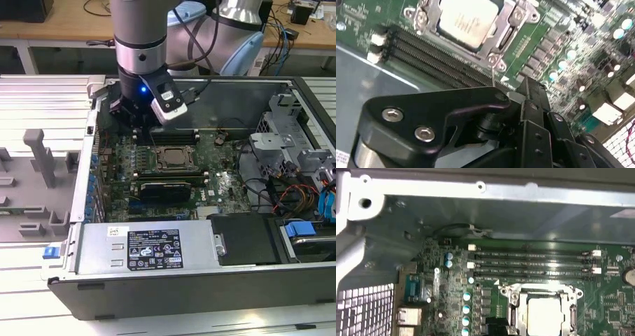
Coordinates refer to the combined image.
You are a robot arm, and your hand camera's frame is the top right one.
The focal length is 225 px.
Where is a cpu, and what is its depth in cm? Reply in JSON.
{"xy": [467, 14], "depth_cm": 18.7}
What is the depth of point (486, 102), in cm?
10.1
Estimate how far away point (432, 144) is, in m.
0.068
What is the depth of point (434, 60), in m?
0.222
